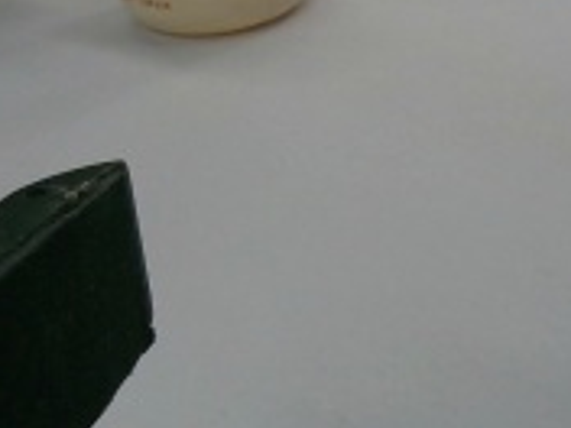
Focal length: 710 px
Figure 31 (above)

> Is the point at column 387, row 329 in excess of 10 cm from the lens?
Yes.
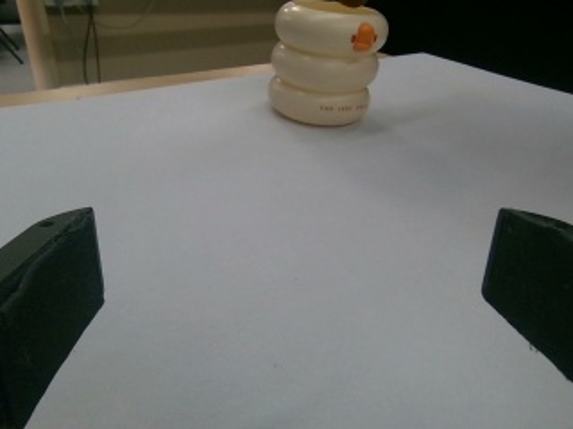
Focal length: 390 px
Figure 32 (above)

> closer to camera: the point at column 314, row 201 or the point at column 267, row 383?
The point at column 267, row 383.
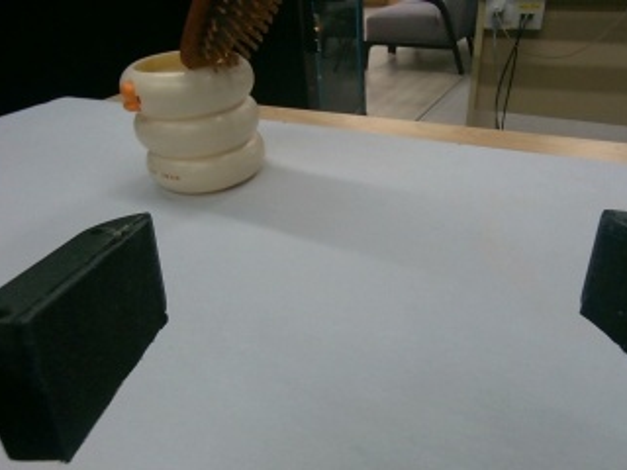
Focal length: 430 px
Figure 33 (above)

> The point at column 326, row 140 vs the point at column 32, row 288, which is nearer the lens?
The point at column 32, row 288.
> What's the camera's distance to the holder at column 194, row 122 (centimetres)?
33.1 cm.
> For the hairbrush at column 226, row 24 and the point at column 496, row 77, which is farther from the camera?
The point at column 496, row 77.
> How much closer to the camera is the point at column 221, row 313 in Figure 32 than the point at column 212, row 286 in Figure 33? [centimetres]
8.0 cm.
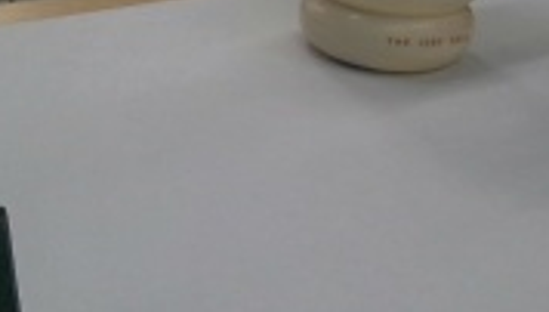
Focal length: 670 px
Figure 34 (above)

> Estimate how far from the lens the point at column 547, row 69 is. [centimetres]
41.1 cm.
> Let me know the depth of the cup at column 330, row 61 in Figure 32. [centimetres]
34.7 cm.
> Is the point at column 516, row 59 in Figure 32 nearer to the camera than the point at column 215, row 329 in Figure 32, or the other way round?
The point at column 215, row 329 in Figure 32.
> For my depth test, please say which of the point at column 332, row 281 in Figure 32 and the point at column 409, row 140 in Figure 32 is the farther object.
The point at column 409, row 140 in Figure 32.
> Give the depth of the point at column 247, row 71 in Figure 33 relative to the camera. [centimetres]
34.1 cm.
